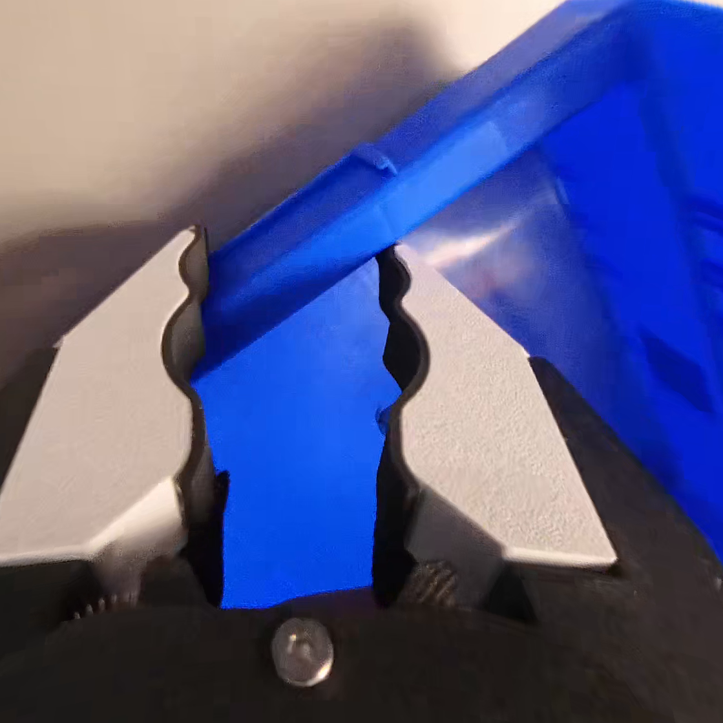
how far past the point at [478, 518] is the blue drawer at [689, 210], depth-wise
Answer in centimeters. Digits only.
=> 7.0
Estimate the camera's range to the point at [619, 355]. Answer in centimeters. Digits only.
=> 22.9
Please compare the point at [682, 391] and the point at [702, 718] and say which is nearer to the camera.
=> point at [702, 718]
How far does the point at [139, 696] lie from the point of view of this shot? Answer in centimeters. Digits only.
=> 5.0
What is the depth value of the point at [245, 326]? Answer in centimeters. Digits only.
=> 12.6
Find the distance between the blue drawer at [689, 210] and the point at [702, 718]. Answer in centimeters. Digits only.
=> 12.2
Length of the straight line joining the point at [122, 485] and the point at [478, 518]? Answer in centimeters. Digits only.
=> 4.7
